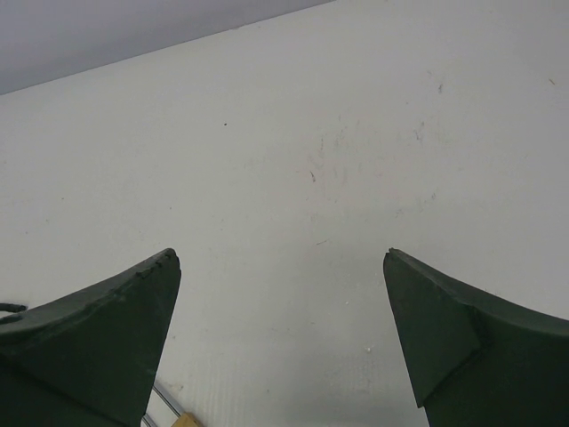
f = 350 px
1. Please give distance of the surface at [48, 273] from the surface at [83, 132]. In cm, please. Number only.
21.4
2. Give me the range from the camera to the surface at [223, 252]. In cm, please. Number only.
30.9
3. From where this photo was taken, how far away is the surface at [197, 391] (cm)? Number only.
25.4
